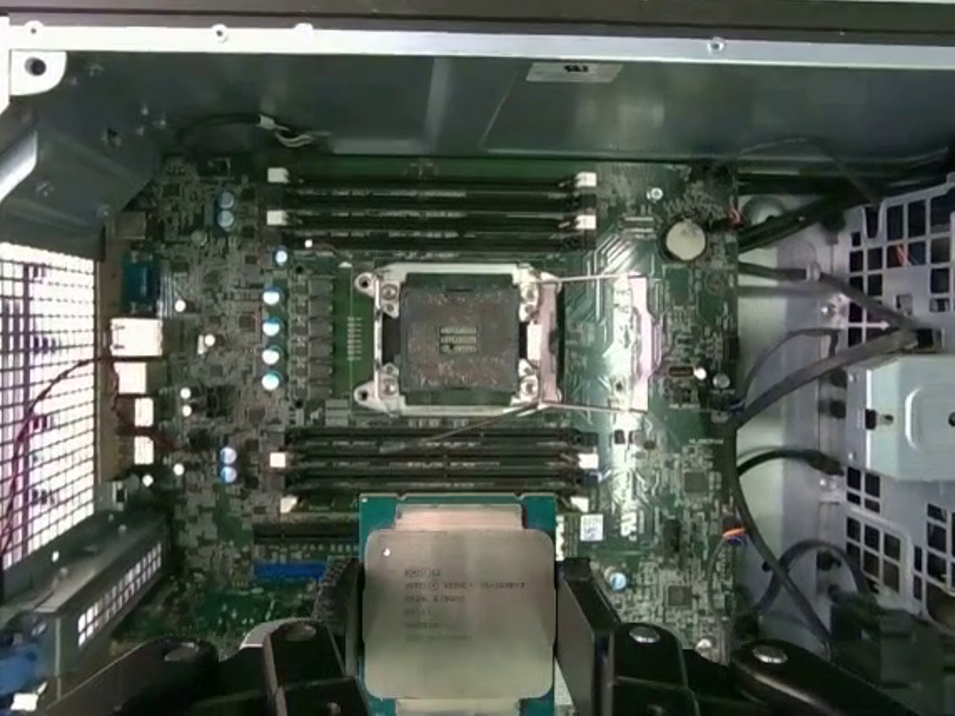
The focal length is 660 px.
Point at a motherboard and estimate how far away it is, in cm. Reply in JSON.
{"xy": [384, 324], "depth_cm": 32.9}
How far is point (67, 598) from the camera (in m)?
0.231
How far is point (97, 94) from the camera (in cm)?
22.1
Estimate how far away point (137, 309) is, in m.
0.321
